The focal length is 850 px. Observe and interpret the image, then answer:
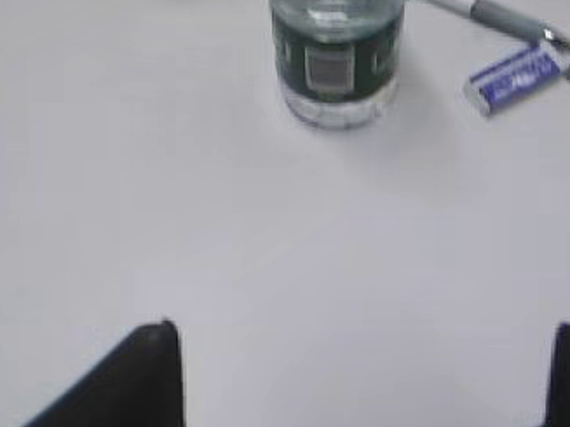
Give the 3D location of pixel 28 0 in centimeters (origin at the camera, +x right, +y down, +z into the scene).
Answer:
(-13.4, -11.2, 45.6)

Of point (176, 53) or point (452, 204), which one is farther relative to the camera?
point (176, 53)

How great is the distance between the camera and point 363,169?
1.316ft

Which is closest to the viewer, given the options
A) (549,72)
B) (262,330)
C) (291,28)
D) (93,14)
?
(291,28)

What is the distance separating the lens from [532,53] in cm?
41.2

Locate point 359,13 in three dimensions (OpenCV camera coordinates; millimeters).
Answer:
(29, -78, 329)

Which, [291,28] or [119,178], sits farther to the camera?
[119,178]

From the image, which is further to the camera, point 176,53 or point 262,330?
point 176,53

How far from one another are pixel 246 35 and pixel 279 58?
0.223ft

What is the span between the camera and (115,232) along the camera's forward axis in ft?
1.298

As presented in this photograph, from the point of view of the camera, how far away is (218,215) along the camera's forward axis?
15.59 inches

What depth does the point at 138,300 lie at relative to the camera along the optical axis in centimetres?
38.1

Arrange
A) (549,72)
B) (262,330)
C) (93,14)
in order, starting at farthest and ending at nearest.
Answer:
(93,14) > (549,72) > (262,330)

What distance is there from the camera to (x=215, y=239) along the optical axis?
15.38 inches

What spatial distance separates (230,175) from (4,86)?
0.125 m

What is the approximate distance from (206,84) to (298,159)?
6.3 centimetres

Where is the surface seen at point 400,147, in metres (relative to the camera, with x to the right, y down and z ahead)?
(0.055, -0.032, 0.405)

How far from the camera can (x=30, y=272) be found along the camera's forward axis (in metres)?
0.390

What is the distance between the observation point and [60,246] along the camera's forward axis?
39.4cm

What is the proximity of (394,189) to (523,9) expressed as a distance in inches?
4.97

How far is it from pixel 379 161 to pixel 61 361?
0.164 meters

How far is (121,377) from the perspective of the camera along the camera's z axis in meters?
0.102

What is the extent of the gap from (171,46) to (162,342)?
1.134 ft
